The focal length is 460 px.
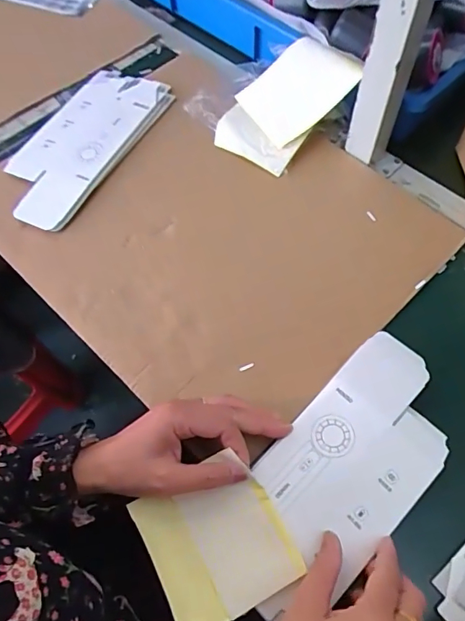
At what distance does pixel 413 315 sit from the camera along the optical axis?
503mm

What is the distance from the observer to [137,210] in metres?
0.592

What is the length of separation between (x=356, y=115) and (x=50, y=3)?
62.0cm

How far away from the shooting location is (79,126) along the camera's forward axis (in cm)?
65.2

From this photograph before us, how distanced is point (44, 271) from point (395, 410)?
0.415 m

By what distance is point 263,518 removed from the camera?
14.44 inches

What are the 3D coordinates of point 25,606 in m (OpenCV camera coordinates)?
(-0.114, 0.163, 0.246)

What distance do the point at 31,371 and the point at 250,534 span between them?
2.856 feet

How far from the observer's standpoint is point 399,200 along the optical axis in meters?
0.586

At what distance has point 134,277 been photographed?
528mm

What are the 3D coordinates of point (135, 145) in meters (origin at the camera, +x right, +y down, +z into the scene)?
(-0.132, -0.224, 0.652)

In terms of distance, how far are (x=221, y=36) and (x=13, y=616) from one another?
0.842 metres

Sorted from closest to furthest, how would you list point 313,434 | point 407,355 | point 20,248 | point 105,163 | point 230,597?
point 230,597 < point 313,434 < point 407,355 < point 20,248 < point 105,163

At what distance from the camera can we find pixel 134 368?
18.69 inches

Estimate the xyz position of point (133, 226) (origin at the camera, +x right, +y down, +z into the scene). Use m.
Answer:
(-0.120, -0.101, 0.574)

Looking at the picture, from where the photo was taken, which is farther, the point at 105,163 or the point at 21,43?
the point at 21,43

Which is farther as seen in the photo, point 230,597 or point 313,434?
point 313,434

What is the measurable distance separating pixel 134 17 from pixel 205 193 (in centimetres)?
43.1

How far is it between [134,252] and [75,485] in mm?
279

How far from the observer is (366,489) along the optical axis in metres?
0.386

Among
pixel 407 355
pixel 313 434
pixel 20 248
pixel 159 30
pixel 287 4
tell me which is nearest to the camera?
pixel 313 434

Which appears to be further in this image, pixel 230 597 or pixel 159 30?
pixel 159 30

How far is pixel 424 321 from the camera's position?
0.498 m
